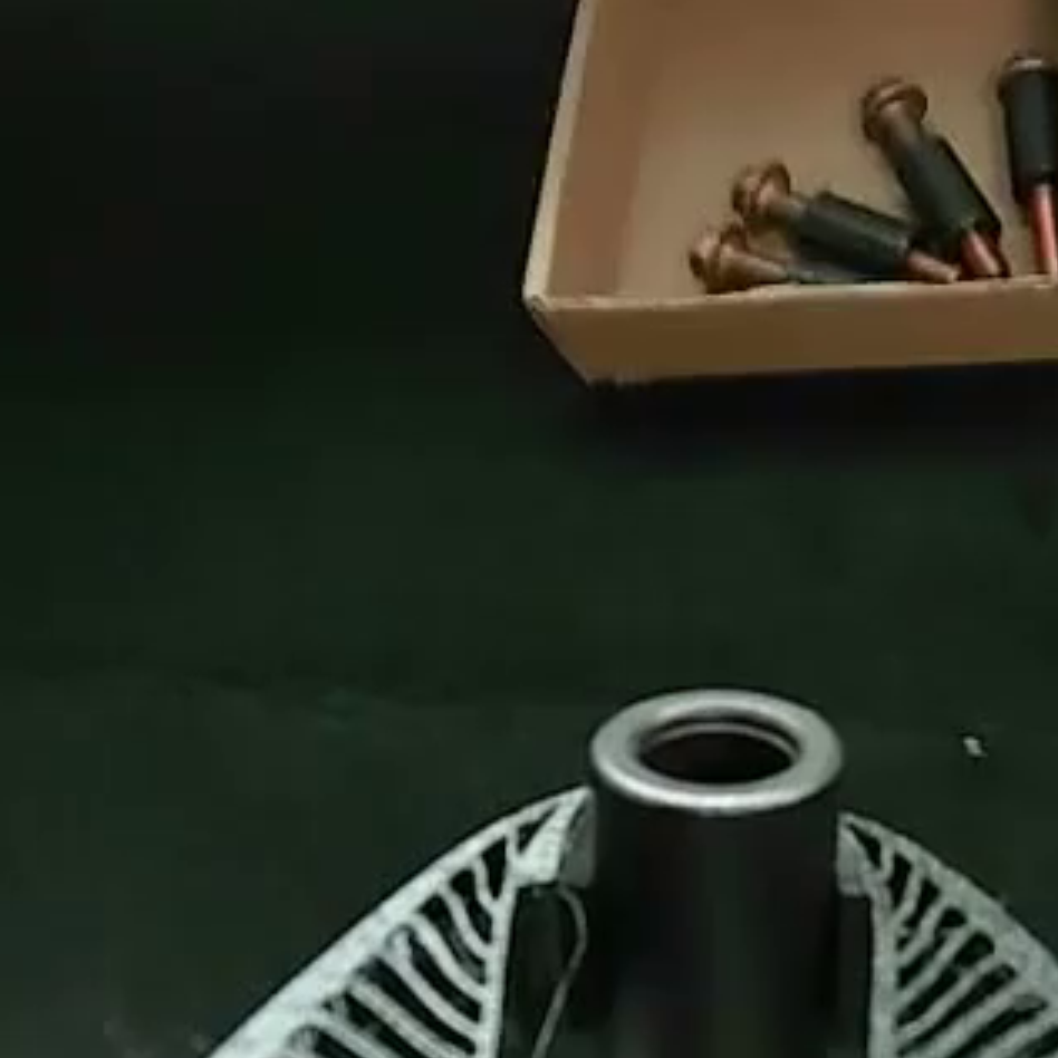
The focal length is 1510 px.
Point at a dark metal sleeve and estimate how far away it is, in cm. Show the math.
Position in the image: (684, 868)
Endpoints: (607, 944), (832, 944)
Span in pixels = 832 - 607 = 225 px
Physical span: about 1.8 cm
Depth = focal length * physical span / span in pixels = 1510 * 1.8 / 225 = 12.1 cm
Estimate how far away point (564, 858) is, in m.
0.124
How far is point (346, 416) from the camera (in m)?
0.507
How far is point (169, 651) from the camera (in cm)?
48.4
